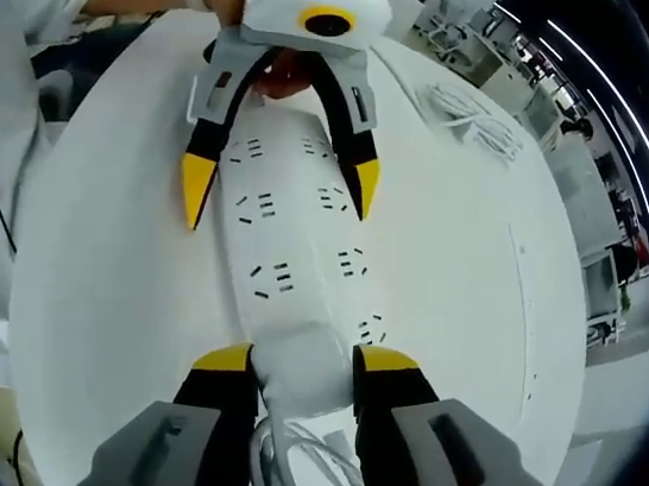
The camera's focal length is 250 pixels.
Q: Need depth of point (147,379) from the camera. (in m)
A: 0.114 meters
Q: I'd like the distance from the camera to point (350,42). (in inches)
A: 4.2 inches
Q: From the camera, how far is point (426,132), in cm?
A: 29.6 centimeters
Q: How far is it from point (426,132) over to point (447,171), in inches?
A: 2.5 inches
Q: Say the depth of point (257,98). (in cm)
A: 18.0 centimeters
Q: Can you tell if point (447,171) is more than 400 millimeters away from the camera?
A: Nope
